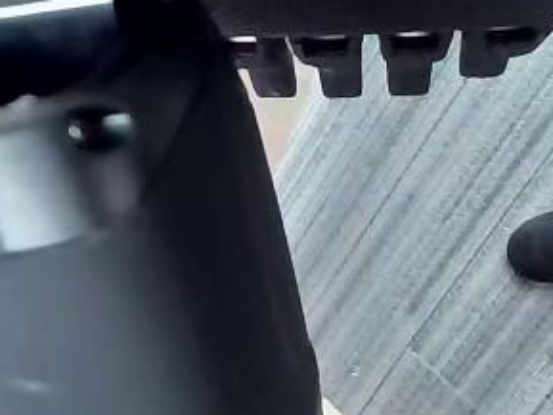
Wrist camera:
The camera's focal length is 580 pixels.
Tell me the distance between the camera and the point at (282, 10). Use centimeters.
7.0cm
Give me the range from the camera to the point at (337, 184). Use centimeters.
69.0cm
Quick one: the point at (125, 301) or the point at (425, 18), which is farther out from the camera?
the point at (425, 18)
If I'm looking through this camera, how far away is the point at (83, 29) in centimeters?
5.2cm
What's the depth of the point at (477, 199) in this frame in centimeters?
60.2cm
distance from camera to the point at (427, 310) in centimeters?
63.3cm
How far apart are the point at (83, 29) and the point at (425, 18) in real space, point to point in centimeters?
4.7cm
